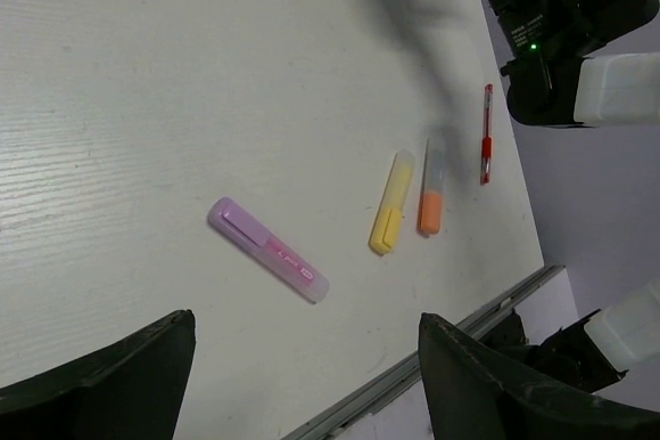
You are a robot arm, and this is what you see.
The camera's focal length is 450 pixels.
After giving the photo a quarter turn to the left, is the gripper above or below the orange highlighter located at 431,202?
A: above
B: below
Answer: B
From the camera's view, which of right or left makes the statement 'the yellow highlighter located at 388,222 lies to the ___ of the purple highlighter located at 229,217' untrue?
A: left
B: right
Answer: A
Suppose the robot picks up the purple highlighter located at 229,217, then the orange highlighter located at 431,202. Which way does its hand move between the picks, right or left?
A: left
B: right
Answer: B
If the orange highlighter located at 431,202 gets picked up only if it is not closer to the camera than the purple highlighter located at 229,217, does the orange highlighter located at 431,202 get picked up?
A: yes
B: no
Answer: A
